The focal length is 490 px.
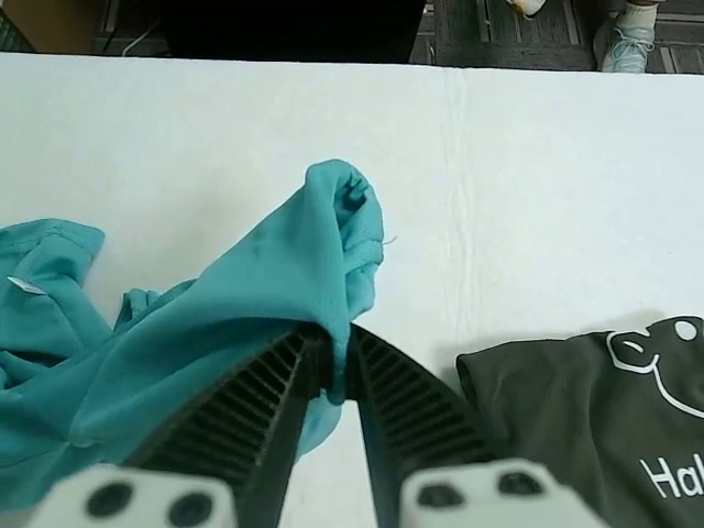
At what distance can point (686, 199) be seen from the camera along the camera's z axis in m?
0.33

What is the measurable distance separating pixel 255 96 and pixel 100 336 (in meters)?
0.19

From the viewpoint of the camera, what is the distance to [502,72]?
0.36 metres

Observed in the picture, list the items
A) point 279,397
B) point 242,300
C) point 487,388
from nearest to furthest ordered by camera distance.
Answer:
point 279,397 < point 242,300 < point 487,388

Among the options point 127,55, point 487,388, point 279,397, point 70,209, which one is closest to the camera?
point 279,397

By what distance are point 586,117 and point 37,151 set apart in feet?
1.22

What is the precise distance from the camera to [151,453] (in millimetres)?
87

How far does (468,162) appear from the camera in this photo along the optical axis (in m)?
0.33

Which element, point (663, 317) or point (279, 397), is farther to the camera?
point (663, 317)

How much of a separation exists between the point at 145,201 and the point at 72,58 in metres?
0.13

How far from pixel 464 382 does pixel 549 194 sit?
142 mm

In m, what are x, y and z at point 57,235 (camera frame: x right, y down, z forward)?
(-0.182, -0.017, 0.298)

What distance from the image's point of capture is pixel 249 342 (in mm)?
149

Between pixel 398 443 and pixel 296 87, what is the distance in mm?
310

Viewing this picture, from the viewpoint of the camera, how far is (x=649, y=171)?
0.34 meters

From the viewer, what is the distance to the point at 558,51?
4.104ft

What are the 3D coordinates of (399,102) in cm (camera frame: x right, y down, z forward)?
(2.6, -11.4, 35.0)

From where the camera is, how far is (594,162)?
0.34m

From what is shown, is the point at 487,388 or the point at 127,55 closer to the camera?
the point at 487,388

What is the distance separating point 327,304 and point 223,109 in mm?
254

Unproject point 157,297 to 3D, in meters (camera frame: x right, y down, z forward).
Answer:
(-0.120, 0.019, 0.291)

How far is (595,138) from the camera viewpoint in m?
0.34
